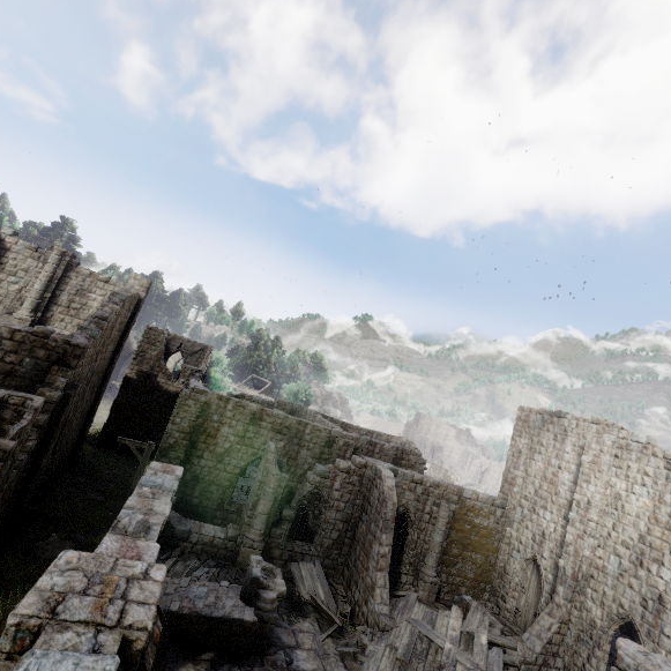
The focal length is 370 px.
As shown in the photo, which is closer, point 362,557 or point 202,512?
point 362,557

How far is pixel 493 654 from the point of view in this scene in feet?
45.1

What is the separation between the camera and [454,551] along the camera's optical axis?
21.4 metres

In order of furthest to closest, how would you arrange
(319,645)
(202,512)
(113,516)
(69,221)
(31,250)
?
1. (69,221)
2. (31,250)
3. (202,512)
4. (113,516)
5. (319,645)

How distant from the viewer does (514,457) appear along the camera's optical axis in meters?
23.5

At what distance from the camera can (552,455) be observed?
2148 cm

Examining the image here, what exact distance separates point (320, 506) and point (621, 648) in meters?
17.4

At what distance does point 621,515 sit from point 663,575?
251cm

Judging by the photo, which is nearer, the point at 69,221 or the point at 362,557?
the point at 362,557

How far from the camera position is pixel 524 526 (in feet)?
71.2

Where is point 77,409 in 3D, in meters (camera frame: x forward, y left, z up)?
(21.27, 14.75, -4.26)

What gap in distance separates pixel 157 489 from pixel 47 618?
13.7 ft

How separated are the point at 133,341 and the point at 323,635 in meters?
49.6

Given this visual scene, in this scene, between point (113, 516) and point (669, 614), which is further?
point (113, 516)

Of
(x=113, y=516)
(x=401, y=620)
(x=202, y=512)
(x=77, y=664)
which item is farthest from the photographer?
(x=202, y=512)

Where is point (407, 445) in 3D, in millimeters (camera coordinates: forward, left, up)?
(34028, -6565, -10102)

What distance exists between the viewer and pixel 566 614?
687 inches

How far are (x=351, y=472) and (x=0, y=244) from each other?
2581 cm

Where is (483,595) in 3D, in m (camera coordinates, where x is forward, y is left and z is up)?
(21.90, -8.67, -15.27)

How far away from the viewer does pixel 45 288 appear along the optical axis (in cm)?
2370

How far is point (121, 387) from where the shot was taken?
3189 cm

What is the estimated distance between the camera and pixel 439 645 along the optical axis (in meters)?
14.1

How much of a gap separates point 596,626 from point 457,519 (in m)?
7.09
